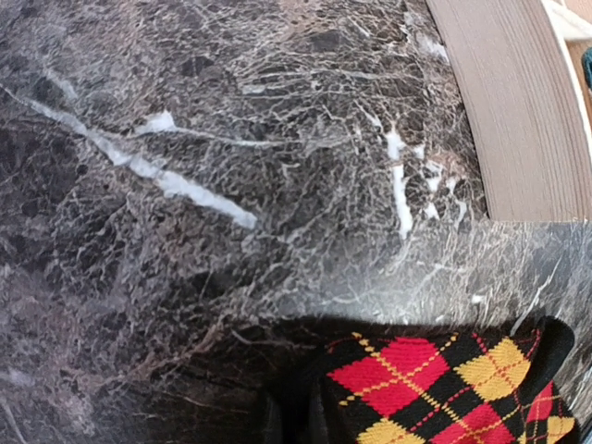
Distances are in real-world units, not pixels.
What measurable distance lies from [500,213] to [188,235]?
12.3 cm

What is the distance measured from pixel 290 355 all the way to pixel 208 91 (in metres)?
0.088

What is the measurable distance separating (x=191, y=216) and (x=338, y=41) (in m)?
0.080

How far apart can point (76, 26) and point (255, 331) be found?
0.119m

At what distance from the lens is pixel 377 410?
0.100 metres

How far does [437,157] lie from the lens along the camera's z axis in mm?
113

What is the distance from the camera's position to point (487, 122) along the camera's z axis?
10.9 centimetres

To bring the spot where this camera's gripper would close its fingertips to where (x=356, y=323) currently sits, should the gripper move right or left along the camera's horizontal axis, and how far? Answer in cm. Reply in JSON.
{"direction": "right", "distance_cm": 2.1}

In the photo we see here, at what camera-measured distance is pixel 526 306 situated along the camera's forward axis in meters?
0.134

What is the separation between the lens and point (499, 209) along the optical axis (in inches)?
4.52

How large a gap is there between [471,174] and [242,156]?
0.312ft

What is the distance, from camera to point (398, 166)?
10.8 cm

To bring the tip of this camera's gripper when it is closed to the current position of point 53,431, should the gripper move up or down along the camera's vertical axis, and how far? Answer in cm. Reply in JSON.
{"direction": "down", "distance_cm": 2.2}

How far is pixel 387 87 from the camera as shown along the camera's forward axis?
10.7 centimetres

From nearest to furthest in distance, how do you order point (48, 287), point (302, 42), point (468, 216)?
point (48, 287)
point (302, 42)
point (468, 216)

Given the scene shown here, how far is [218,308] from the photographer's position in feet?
0.300

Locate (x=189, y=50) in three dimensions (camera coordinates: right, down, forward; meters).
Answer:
(-0.031, -0.055, 0.088)

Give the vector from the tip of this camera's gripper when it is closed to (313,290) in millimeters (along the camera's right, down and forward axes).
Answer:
(6, -30, 9)

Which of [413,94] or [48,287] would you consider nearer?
[48,287]

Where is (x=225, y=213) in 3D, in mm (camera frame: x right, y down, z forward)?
(-18, -3, 92)

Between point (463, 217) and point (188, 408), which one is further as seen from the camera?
point (463, 217)

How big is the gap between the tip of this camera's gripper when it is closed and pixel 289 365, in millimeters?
9

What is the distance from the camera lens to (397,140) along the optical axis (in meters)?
0.108

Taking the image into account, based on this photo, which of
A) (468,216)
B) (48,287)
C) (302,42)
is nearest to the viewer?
(48,287)

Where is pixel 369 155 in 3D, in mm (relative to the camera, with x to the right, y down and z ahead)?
(28, -23, 105)

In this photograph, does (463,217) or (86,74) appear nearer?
(86,74)
